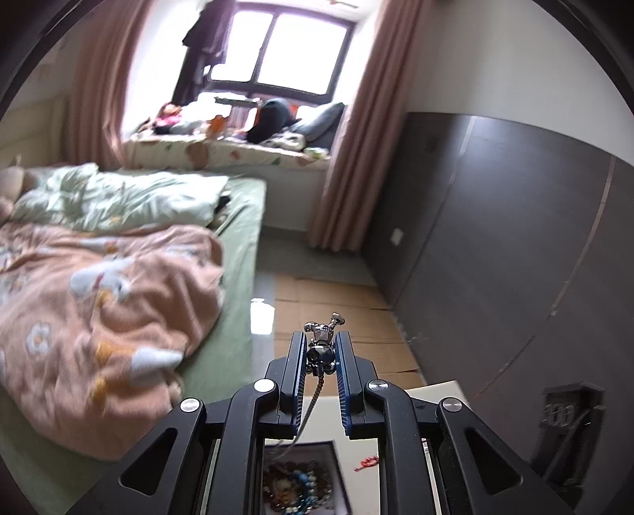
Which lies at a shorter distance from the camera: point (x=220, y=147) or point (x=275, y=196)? Point (x=220, y=147).
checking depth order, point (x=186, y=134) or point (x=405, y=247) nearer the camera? Point (x=405, y=247).
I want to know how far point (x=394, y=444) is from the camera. Roughly 0.05 m.
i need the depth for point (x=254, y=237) Roughly 0.83 m.
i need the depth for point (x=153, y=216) Roughly 0.61 m.
